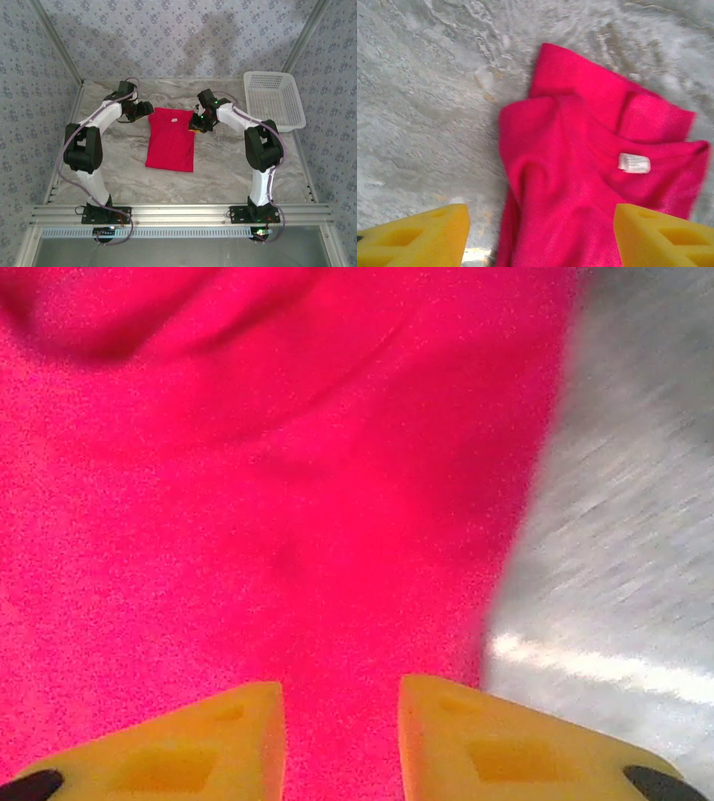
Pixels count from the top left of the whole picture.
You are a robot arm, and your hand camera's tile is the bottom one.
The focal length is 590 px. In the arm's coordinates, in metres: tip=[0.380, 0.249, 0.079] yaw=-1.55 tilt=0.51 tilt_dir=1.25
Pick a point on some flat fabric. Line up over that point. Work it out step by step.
Flat fabric: pixel (227, 467)
Going straight down, the gripper lands at: (450, 572)
Gap right in the picture ≈ -0.056 m
Gap up in the picture ≈ 0.022 m
Picture right, in the arm's axes = (cos(yaw), sin(yaw)) = (cos(-1.55), sin(-1.55)) = (0.021, -1.000)
Picture up, in the arm's axes = (-sin(yaw), cos(yaw)) = (1.000, 0.021)
Move = gap right × picture right + gap up × picture up = -0.056 × (0.021, -1.000) + 0.022 × (1.000, 0.021) = (0.021, 0.056) m
Goal = tip + move = (0.380, 0.249) + (0.021, 0.056) = (0.401, 0.305) m
Distance to move = √(0.021² + 0.056²) = 0.060 m
Lined up before the move (within 0.02 m)? 0.060 ≥ 0.02, so no
